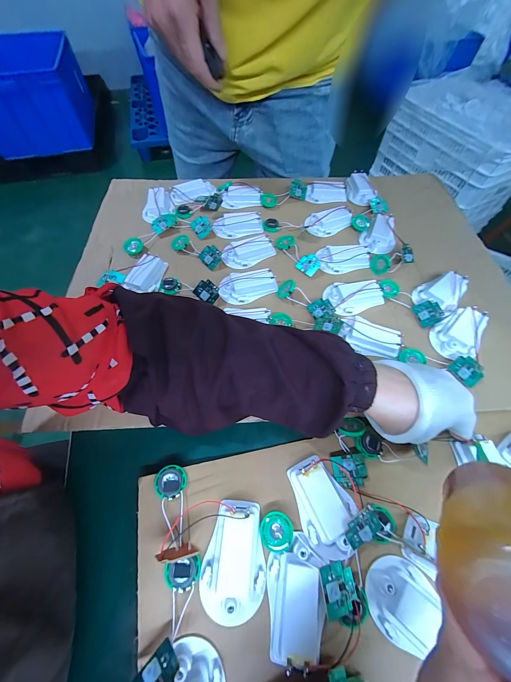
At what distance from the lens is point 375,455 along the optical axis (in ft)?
0.84

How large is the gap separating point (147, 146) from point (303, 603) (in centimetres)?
227.8

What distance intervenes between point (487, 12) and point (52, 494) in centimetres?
278.6

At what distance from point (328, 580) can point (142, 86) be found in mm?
2814

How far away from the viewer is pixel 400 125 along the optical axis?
3.124 feet

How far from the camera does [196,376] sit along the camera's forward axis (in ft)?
0.71

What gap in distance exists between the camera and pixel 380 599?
0.677ft

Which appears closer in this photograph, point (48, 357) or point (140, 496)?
point (48, 357)

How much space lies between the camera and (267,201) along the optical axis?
1.429 ft

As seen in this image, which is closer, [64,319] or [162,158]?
[64,319]

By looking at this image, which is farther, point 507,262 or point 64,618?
point 507,262

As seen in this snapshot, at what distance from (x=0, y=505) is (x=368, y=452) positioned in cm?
29.1

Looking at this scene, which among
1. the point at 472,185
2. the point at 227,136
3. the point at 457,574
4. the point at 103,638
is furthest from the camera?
the point at 472,185

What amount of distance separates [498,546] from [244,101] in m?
0.61

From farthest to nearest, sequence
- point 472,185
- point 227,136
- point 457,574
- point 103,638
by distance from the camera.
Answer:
point 472,185 → point 227,136 → point 103,638 → point 457,574

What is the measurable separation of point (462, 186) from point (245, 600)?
1251 mm

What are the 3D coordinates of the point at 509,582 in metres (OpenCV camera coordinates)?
(0.103, 0.097, 0.103)

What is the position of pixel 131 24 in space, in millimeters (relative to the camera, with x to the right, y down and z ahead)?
(-757, -1928, 1556)

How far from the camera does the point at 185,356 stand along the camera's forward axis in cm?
20.7

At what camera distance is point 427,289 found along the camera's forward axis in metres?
0.34

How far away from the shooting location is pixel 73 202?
1804 millimetres

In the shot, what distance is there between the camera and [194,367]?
0.21m

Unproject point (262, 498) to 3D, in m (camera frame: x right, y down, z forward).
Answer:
(0.006, 0.150, 0.244)
